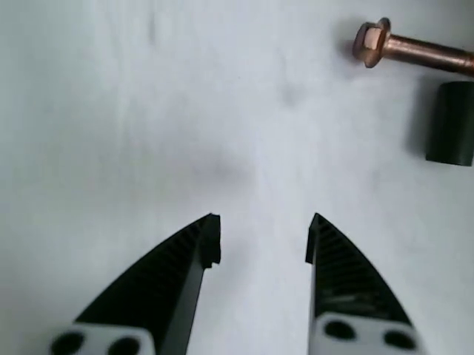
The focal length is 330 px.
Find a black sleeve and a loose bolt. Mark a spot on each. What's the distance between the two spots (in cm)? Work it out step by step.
Black sleeve: at (450, 123), depth ≈ 14.3 cm
Loose bolt: at (415, 50), depth ≈ 14.6 cm
Difference across the image ≈ 3.5 cm
Depth difference = 14.6 − 14.3 = 0.3 cm
Straight-line distance = √(difference across the image² + depth difference²) = √(3.5² + 0.3²) = 3.5 cm
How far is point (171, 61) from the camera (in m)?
0.163
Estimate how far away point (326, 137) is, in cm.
16.1
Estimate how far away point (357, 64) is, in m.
0.157
